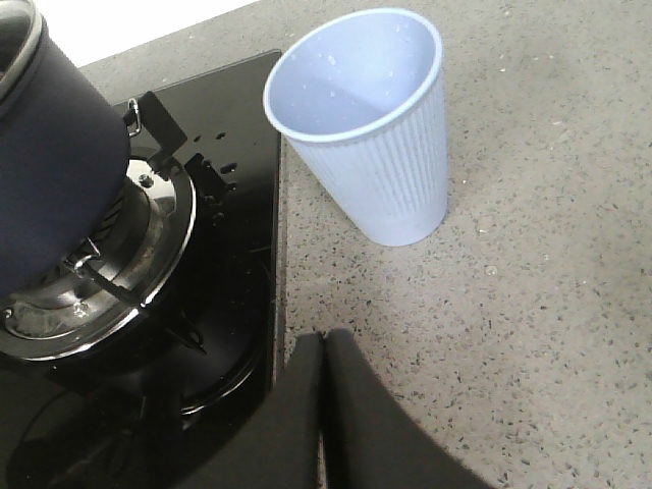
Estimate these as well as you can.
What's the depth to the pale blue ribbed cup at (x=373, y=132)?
Approximately 204 millimeters.

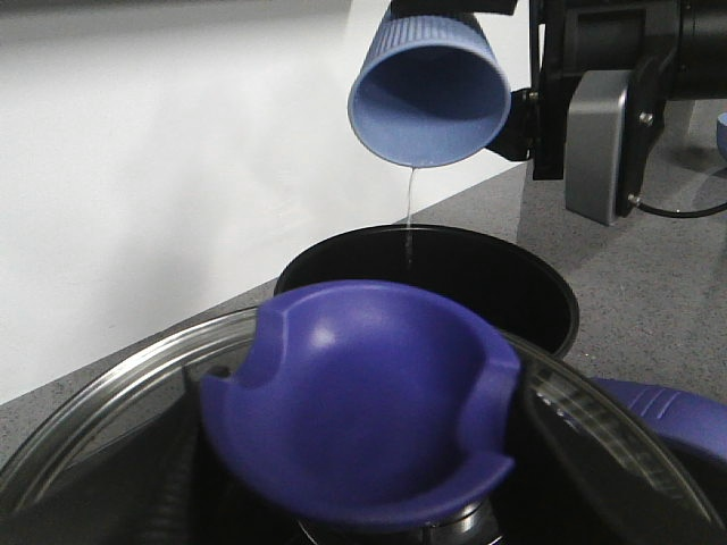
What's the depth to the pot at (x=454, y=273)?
Approximately 410 millimeters.

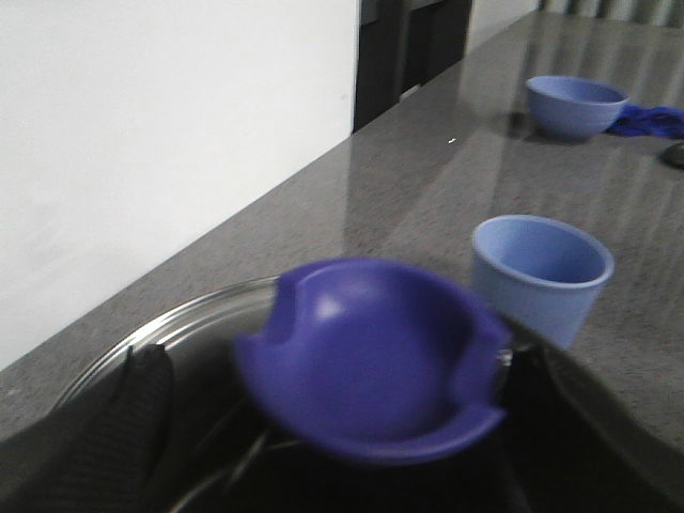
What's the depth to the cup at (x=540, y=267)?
Approximately 356 millimeters.

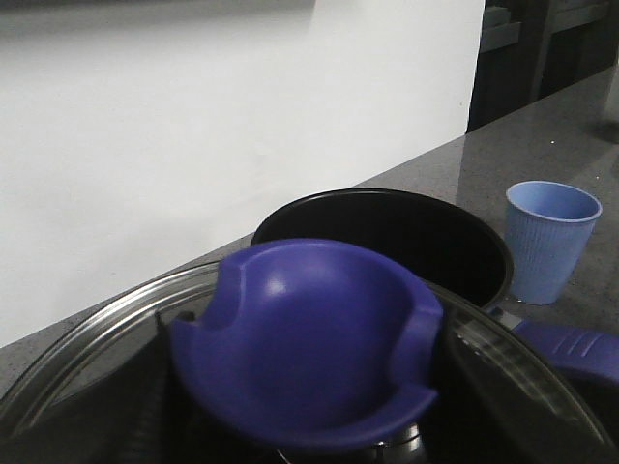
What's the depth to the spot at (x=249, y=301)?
Approximately 110 millimeters.

